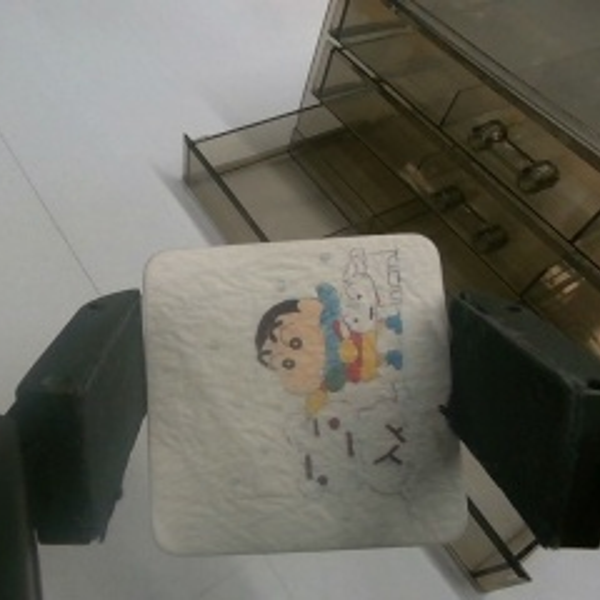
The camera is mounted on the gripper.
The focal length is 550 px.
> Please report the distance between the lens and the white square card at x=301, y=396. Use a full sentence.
The camera sees the white square card at x=301, y=396 at a depth of 8.6 cm.
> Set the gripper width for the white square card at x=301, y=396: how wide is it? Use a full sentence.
To grasp the white square card at x=301, y=396, the gripper must open about 4.9 cm.
